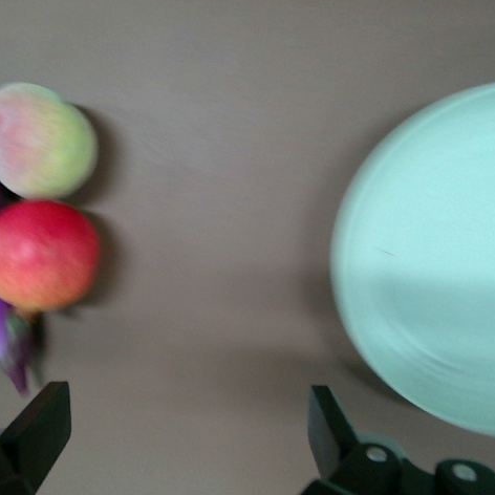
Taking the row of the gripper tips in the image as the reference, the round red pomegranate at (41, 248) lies above it.
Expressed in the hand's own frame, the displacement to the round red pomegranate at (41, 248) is 4.0 inches left, 1.8 inches up and 4.0 inches forward.
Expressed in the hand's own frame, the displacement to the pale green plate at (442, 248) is 6.5 inches right, 1.7 inches up and 4.7 inches forward.
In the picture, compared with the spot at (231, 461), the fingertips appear higher.
